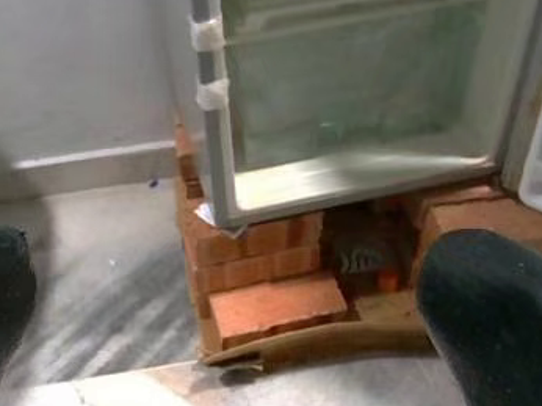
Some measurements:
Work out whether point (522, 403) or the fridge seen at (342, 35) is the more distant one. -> the fridge seen at (342, 35)
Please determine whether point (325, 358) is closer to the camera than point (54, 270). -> yep
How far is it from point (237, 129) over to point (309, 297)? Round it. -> about 29 cm
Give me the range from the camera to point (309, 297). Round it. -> about 103 cm
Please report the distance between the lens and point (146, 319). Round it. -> about 108 cm
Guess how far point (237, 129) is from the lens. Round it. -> about 94 cm
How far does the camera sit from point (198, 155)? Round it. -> about 100 cm
